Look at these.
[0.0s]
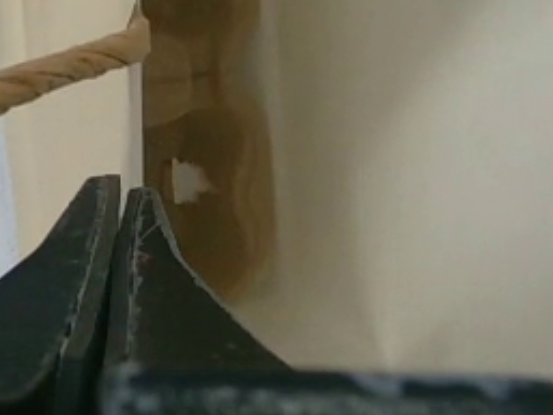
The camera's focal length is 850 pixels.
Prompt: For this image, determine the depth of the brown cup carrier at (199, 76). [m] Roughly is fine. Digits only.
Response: 0.33

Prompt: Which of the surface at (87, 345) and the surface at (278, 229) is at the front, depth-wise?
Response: surface at (87, 345)

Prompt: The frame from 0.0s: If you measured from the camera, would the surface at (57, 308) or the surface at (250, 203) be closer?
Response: surface at (57, 308)

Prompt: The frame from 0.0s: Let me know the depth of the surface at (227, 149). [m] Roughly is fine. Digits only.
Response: 0.33

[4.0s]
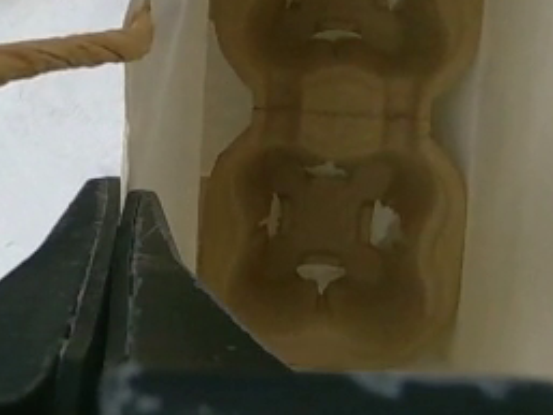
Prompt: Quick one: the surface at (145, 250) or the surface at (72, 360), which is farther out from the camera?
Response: surface at (145, 250)

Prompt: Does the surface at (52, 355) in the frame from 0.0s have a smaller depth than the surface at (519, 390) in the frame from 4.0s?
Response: No

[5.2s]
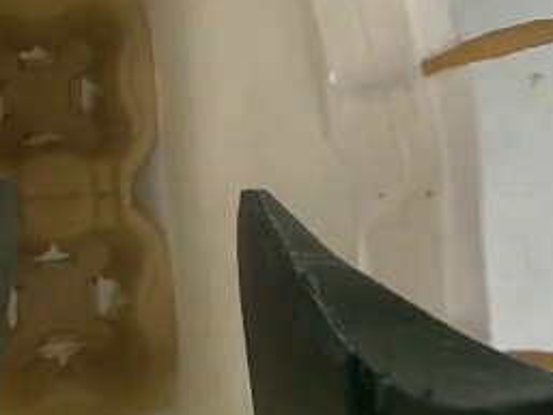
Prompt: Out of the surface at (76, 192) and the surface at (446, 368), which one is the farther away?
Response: surface at (76, 192)

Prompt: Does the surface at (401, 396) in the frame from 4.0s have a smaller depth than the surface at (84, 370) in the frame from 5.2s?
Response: Yes

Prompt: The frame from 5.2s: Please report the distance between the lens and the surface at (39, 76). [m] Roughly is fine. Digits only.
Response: 0.39

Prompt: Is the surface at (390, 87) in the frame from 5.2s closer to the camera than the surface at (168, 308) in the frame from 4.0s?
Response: No

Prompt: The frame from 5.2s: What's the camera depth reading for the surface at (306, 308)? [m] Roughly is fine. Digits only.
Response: 0.09

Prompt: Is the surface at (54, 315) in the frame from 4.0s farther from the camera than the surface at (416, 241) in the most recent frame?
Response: No

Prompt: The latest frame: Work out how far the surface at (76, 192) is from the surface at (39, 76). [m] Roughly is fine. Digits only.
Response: 0.06

